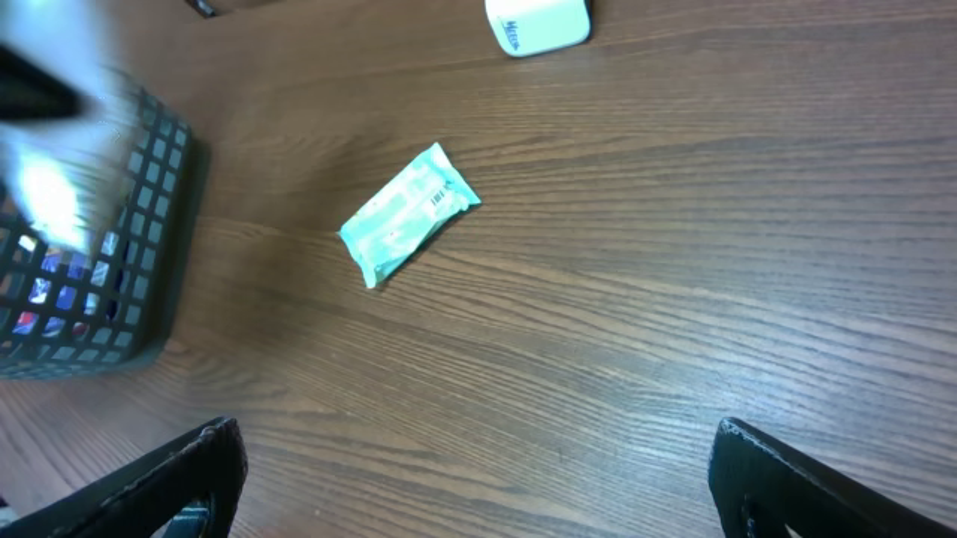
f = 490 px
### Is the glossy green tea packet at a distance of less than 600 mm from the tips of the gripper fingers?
Yes

